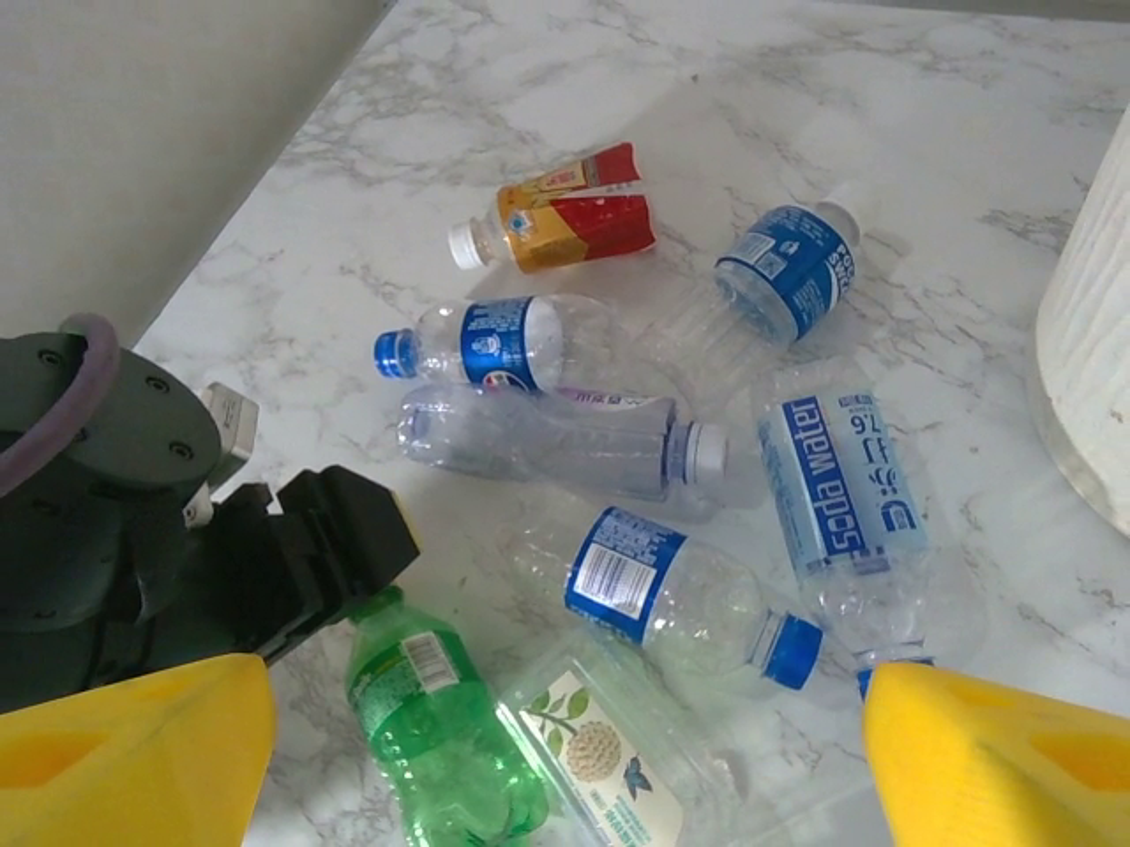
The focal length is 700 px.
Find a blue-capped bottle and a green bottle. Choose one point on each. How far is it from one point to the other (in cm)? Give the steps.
Blue-capped bottle: pixel (677, 595), depth: about 30.8 cm
Green bottle: pixel (468, 789), depth: about 30.3 cm
Gap across the image: about 12.5 cm
Depth gap = 30.8 - 30.3 = 0.5 cm
Total distance = sqrt(gap across the image^2 + depth gap^2) = sqrt(12.5^2 + 0.5^2) = 12.5 cm
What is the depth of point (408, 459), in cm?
44.3
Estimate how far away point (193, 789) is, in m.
0.076
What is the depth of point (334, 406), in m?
0.476
